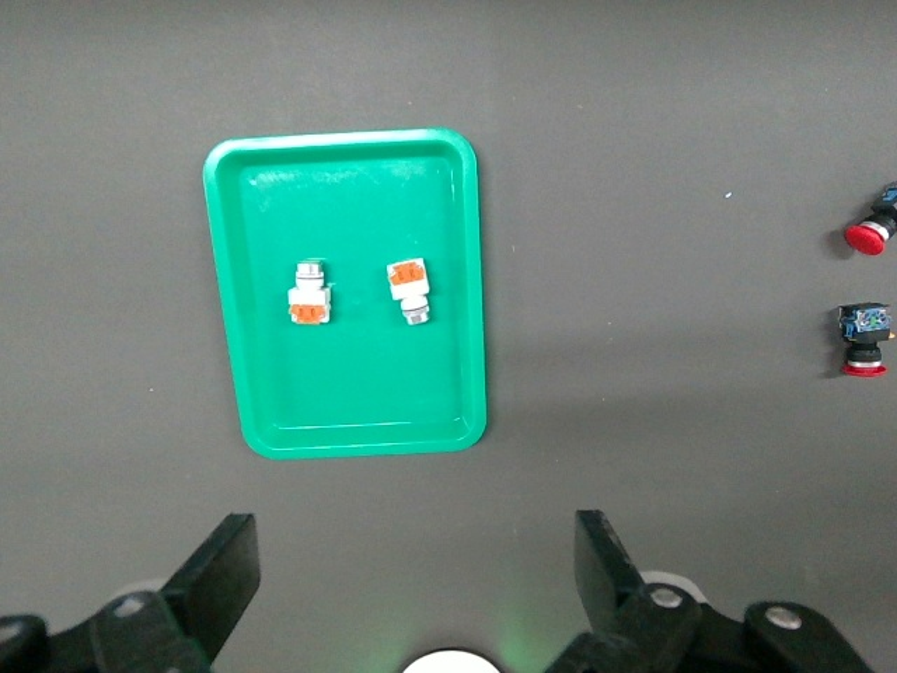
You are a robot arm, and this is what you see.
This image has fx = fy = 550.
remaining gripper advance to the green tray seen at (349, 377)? 434 mm
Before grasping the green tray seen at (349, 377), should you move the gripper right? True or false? false
